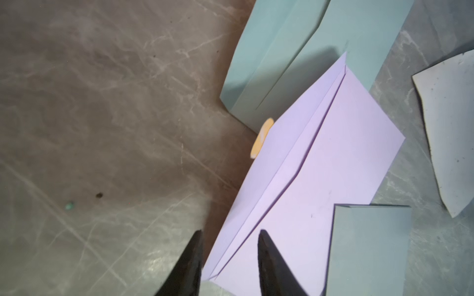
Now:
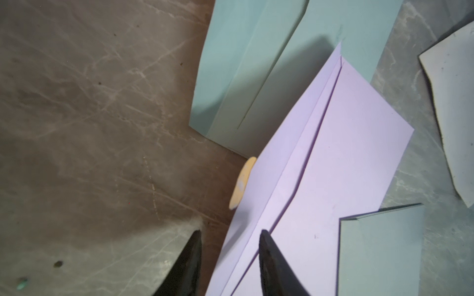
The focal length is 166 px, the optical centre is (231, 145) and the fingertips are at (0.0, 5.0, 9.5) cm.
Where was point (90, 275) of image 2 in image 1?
[122, 210]
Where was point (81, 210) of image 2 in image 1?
[124, 153]
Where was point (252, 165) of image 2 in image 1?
[267, 131]
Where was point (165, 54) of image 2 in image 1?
[206, 42]
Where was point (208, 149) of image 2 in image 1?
[230, 123]
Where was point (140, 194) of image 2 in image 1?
[171, 149]
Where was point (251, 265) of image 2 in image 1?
[252, 232]
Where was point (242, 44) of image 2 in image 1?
[267, 43]
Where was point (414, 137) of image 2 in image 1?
[405, 145]
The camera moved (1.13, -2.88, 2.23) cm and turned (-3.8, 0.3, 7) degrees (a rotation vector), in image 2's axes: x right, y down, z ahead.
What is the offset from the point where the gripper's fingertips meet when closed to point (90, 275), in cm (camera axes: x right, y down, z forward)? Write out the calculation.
Match in image 1: (122, 210)
Lens distortion: small
Without the rotation = (122, 210) rotated by (3.8, -0.3, -7) degrees = (131, 210)
Shift in y = 210 - 275 = -65 px
Pixels from centre = 210 - 145 = 65 px
Depth = (focal length * move down - pixels from centre * move ahead) / shift = (166 * (-2.88) - 65 * 2.23) / (-65) = (-478.08 - 144.95) / (-65) = -623.03 / (-65) = 9.6 cm
Right of the camera ≈ -8.1 cm
Down from the camera ≈ 7.1 cm
Offset = (right, down, depth) - fingertips = (-8.1, 7.1, 9.6) - (0.0, 5.0, 9.5) = (-8.1, 2.1, 0.1) cm
Between the fingers? no
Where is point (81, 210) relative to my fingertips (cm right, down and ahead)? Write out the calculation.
Match in image 1: (124, 153)
Lens distortion: small
Without the rotation = (124, 153) rotated by (3.8, -0.3, -7) degrees = (124, 155)
Shift in y = 155 - 210 = -55 px
Pixels from centre = 155 - 145 = 10 px
Depth = (focal length * move down - pixels from centre * move ahead) / shift = (166 * (-2.88) - 10 * 2.23) / (-55) = (-478.08 - 22.3) / (-55) = -500.38 / (-55) = 9.1 cm
Right of the camera ≈ -8.2 cm
Down from the camera ≈ 3.3 cm
Offset = (right, down, depth) - fingertips = (-8.2, 3.3, 9.1) - (0.0, 5.0, 9.5) = (-8.2, -1.7, -0.4) cm
Between the fingers? no
